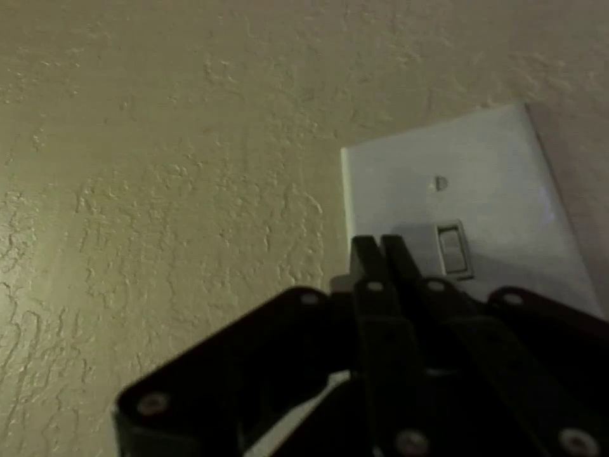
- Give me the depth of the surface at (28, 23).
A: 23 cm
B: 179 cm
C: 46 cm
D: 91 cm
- C
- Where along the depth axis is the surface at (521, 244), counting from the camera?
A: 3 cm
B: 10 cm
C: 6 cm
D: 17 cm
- D
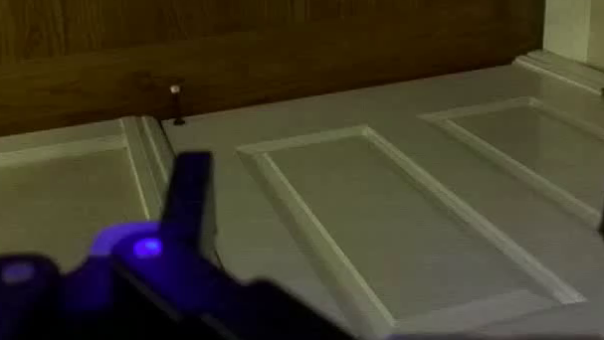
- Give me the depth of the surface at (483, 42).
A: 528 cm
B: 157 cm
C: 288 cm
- B
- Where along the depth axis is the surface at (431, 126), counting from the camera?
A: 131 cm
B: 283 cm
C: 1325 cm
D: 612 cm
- A
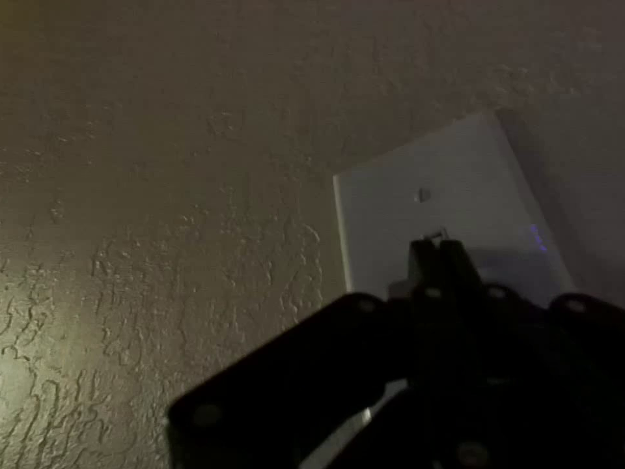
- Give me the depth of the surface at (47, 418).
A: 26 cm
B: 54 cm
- A
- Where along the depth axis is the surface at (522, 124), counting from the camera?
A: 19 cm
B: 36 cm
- A
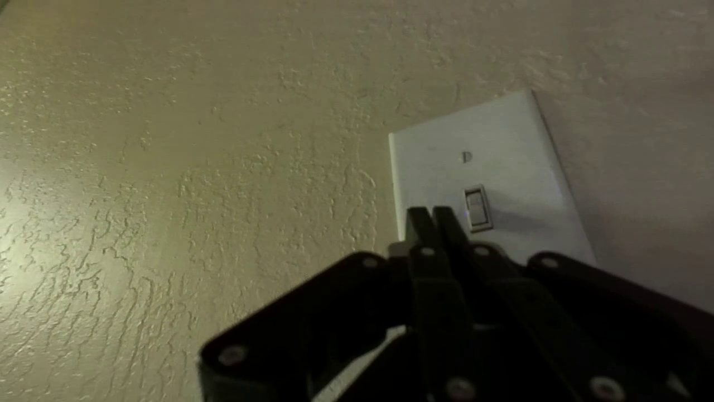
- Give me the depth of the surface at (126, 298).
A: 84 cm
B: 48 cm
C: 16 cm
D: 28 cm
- D
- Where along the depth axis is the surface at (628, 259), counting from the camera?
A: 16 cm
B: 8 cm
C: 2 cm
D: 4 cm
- A
